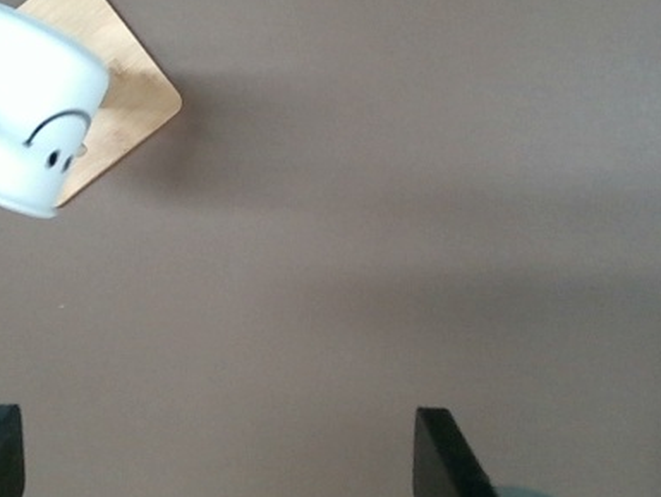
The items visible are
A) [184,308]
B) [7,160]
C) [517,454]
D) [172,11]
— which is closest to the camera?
[7,160]

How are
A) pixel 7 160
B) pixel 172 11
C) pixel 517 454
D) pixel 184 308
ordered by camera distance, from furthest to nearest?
pixel 517 454
pixel 184 308
pixel 172 11
pixel 7 160

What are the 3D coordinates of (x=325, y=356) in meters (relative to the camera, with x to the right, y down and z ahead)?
(-0.006, 0.098, 0.623)

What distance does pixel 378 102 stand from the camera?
1.952 ft

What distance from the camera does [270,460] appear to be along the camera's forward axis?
2.076 feet

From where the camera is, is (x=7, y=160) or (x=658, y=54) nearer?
(x=7, y=160)

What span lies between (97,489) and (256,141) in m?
0.359

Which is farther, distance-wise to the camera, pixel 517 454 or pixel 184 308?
pixel 517 454

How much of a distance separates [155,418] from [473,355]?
298mm

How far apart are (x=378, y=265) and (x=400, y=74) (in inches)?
6.79

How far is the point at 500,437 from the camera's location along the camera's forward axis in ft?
2.113

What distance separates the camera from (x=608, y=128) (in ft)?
2.008

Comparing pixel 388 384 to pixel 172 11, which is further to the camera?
pixel 388 384

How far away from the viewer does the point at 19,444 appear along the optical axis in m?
0.149

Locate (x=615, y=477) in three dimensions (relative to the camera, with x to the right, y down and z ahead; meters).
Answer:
(0.259, 0.207, 0.656)

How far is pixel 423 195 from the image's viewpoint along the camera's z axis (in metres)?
0.609

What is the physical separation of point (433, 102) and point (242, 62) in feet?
0.571

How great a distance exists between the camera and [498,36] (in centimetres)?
59.4

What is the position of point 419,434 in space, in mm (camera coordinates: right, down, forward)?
(19, 41, 153)

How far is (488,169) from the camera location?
0.610m

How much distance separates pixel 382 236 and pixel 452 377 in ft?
0.475

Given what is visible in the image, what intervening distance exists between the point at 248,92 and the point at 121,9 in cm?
13.7

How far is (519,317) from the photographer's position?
2.066 ft
